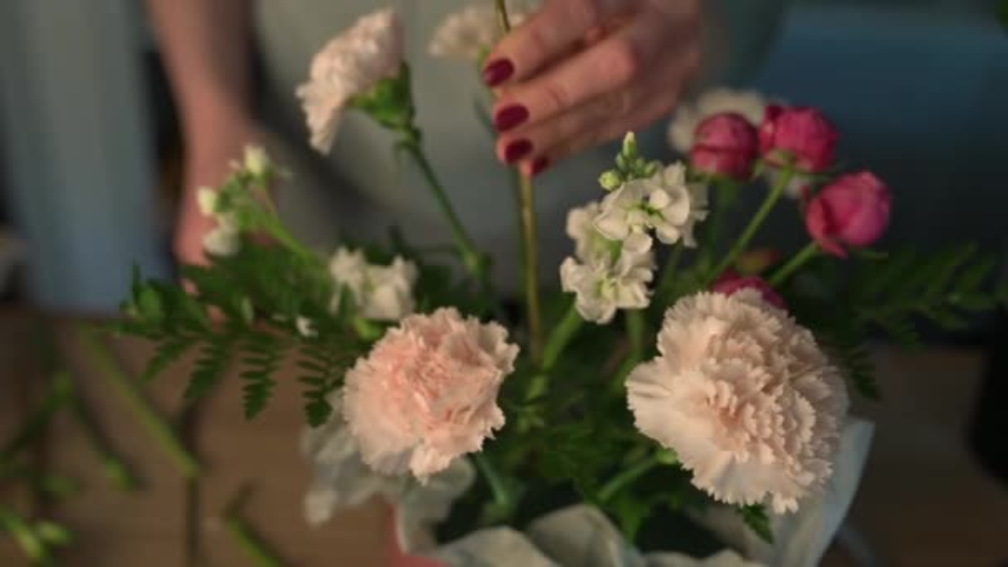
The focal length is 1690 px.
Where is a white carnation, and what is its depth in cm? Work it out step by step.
Position in the image: (741, 400)
Edge pixels: (667, 312), (819, 488)
Apparent size = √((819 - 667)² + (488 - 312)²) = 233 px
True size ≈ 7.1 cm
Distance = focal length · true size / apparent size = 1690 · 7.1 / 233 = 51.5 cm
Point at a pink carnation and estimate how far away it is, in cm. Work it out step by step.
Position in the image: (428, 392)
Edge pixels: (362, 455), (499, 325)
Apparent size = √((499 - 362)² + (455 - 325)²) = 189 px
True size ≈ 5.9 cm
Distance = focal length · true size / apparent size = 1690 · 5.9 / 189 = 52.8 cm
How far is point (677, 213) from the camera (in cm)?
51.1
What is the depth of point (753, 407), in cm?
51.0
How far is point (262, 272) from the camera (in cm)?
61.9
